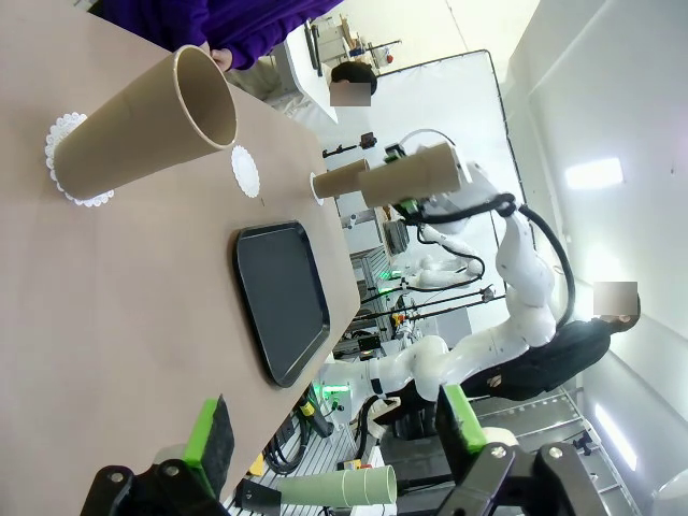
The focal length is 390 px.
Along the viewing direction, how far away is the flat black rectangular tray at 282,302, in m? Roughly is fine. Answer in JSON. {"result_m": 0.68}
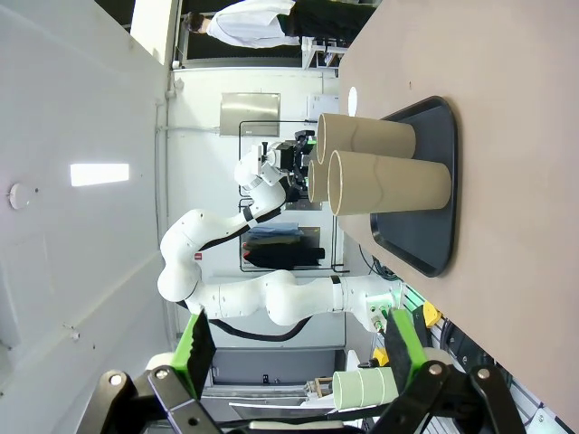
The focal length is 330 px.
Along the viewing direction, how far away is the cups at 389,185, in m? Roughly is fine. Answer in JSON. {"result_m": 0.39}
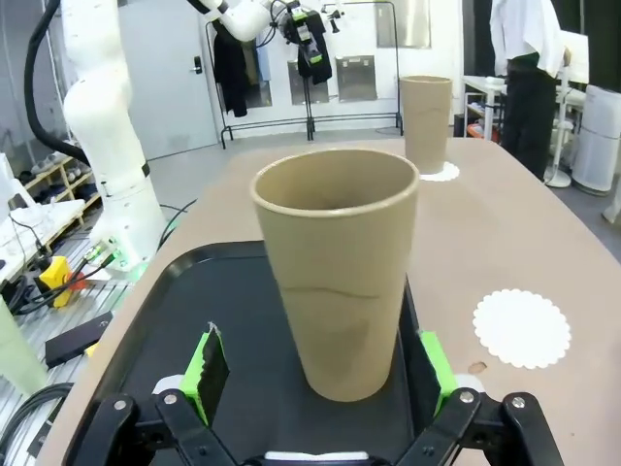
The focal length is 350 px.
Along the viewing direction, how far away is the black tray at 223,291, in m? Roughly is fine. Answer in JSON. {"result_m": 0.35}
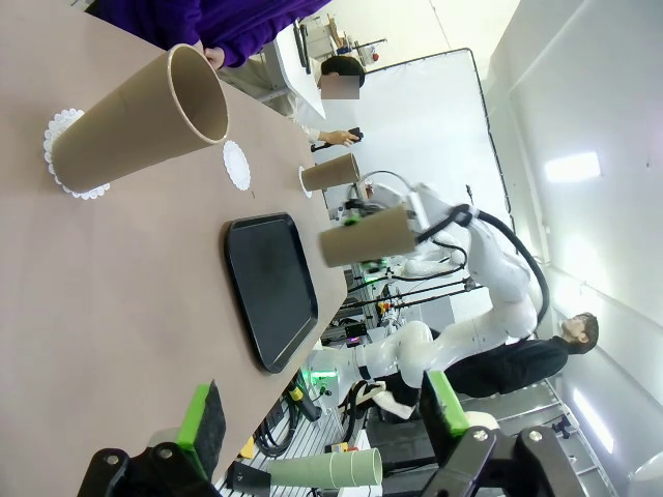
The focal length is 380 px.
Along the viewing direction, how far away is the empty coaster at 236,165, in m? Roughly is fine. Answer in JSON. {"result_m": 0.66}
